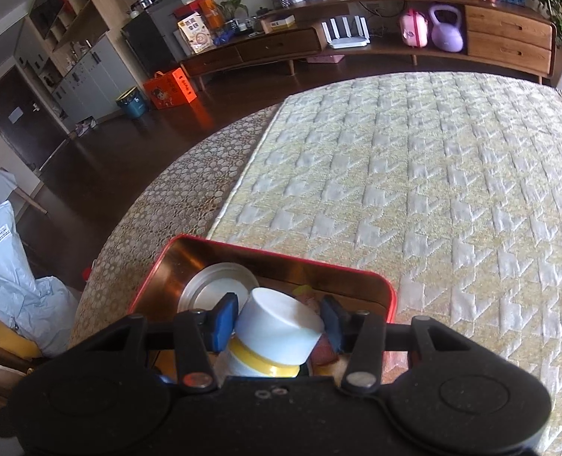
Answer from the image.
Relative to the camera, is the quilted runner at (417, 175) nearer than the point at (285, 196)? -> yep
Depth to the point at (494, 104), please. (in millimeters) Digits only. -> 278
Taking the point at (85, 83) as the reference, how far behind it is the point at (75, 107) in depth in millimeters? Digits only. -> 554
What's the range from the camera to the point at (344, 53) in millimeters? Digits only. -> 1342
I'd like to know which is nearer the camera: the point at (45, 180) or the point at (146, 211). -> point at (146, 211)
